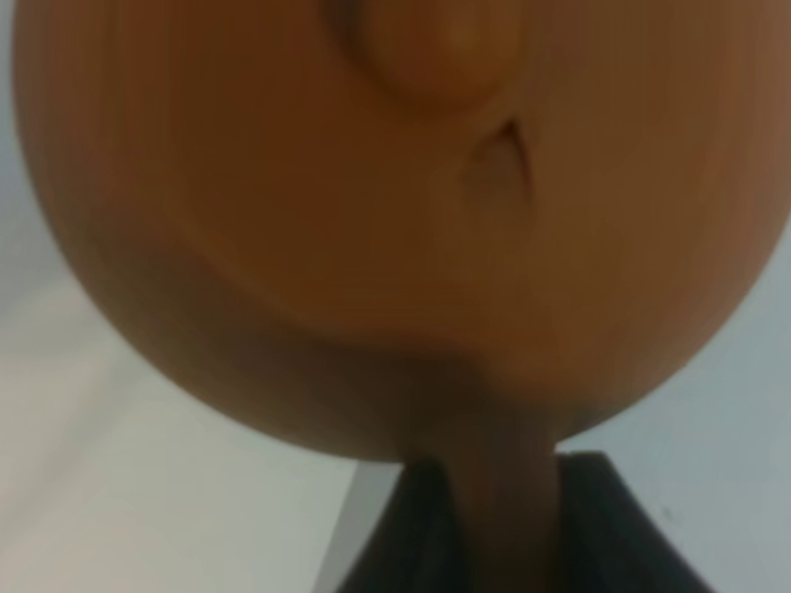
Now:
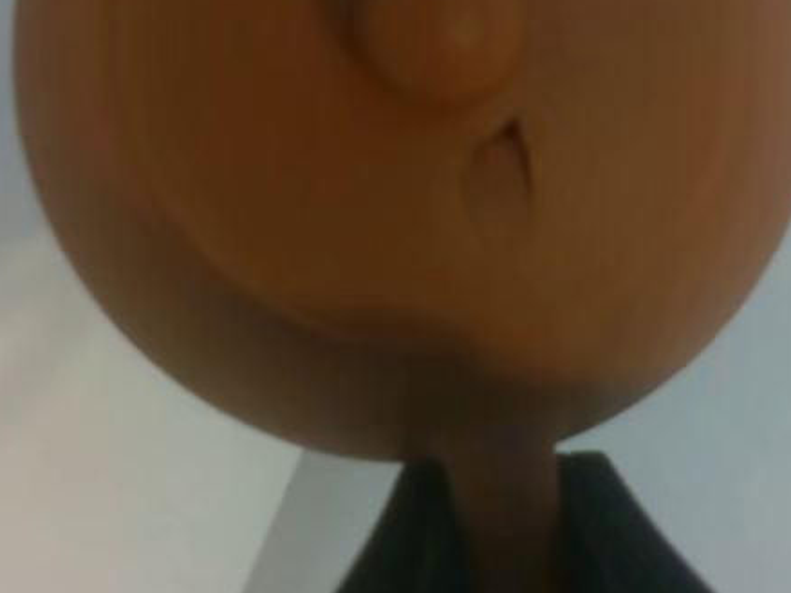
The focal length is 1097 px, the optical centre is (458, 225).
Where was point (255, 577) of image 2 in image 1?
[324, 578]
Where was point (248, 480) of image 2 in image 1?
[310, 482]
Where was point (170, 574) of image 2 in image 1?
[240, 578]
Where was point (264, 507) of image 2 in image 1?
[328, 508]
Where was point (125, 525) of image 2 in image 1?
[192, 533]
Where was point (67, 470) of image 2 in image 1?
[132, 483]
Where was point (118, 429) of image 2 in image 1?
[178, 440]
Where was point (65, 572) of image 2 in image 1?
[137, 582]
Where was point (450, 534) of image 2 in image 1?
on the gripper
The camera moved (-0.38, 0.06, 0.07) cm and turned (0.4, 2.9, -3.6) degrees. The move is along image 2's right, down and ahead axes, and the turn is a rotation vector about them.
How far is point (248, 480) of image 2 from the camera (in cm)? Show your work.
Match in image 1: (310, 482)
Lens distortion: small
With the camera's turn undone = (310, 482) rotated by (-0.4, -2.9, 3.6) degrees = (236, 481)
Disparity in x = 236 - 248 = -12 px
Pixels from centre = 236 - 458 = -222 px
Depth = (focal length × move right - pixels from centre × move ahead) / disparity = (1097 × (-0.38) - (-222) × 0.07) / (-12) = (-416.86 - (-15.54)) / (-12) = -401.32 / (-12) = 33.4 cm
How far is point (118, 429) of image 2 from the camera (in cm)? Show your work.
Match in image 1: (178, 440)
Lens distortion: small
With the camera's turn undone = (178, 440) rotated by (-0.4, -2.9, 3.6) degrees = (104, 431)
Disparity in x = 104 - 118 = -14 px
Pixels from centre = 104 - 458 = -354 px
Depth = (focal length × move right - pixels from centre × move ahead) / disparity = (1097 × (-0.38) - (-354) × 0.07) / (-14) = (-416.86 - (-24.78)) / (-14) = -392.08 / (-14) = 28.0 cm
